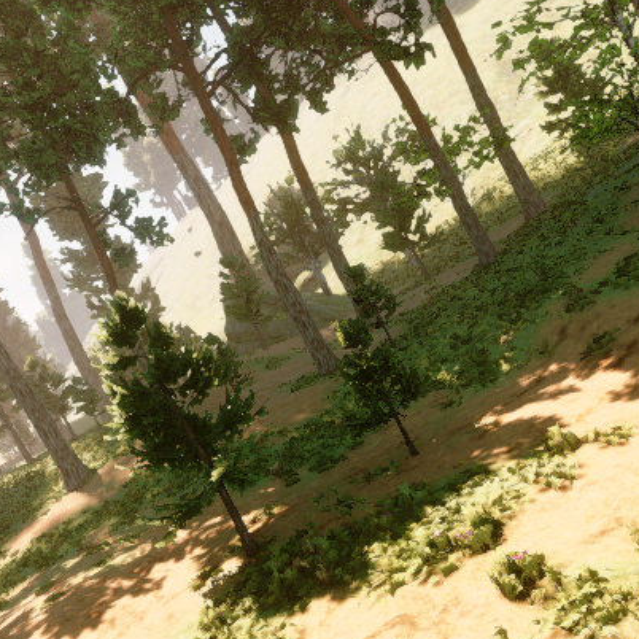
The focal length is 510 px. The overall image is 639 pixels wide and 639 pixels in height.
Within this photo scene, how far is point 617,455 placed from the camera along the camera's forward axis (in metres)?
8.21

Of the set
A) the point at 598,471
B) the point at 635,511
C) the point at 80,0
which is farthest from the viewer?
the point at 80,0

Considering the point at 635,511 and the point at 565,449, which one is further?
the point at 565,449

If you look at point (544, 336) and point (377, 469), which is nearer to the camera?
point (377, 469)

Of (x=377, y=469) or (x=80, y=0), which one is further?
(x=80, y=0)

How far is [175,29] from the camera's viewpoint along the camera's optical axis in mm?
21404

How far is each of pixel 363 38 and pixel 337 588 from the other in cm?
2176

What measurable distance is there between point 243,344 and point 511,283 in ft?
62.3

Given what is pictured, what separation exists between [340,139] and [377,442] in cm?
5493

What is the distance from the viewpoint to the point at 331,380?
21173 millimetres

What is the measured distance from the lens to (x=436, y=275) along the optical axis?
28929 millimetres

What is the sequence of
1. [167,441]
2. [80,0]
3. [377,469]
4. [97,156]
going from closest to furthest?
1. [167,441]
2. [377,469]
3. [80,0]
4. [97,156]

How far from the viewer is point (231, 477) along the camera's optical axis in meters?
9.64

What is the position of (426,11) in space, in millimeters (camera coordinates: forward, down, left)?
(85460, -46007, -15346)

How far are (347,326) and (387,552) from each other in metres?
5.33

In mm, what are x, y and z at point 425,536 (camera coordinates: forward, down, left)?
(7936, 3415, -1612)

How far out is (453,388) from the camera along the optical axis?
16099mm

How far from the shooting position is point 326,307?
3460 centimetres

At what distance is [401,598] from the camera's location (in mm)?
7167

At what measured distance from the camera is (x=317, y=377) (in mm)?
22669

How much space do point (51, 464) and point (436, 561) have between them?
25205 mm

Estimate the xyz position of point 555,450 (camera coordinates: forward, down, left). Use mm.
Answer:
(9167, 2299, -3965)

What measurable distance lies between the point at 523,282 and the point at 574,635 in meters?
15.4
